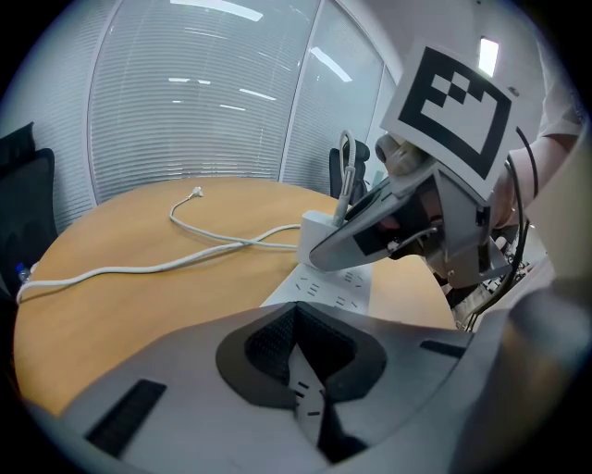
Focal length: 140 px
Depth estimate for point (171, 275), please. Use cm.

12.3

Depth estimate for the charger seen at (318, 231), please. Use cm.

13.3

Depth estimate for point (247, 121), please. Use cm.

59.2

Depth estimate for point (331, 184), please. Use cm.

92.6

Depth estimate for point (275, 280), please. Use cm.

15.5

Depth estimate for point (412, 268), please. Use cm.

23.4

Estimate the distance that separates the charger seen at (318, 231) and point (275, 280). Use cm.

7.5

